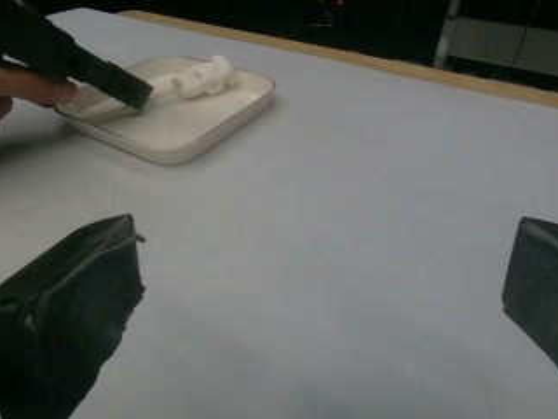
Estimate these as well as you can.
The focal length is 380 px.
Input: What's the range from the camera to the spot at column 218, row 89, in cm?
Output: 36.6
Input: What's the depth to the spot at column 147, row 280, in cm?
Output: 19.9
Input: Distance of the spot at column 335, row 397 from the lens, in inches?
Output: 6.1
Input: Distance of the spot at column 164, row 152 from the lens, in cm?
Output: 26.3
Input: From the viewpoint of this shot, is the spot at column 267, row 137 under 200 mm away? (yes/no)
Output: no
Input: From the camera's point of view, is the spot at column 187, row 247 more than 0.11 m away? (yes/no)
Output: yes
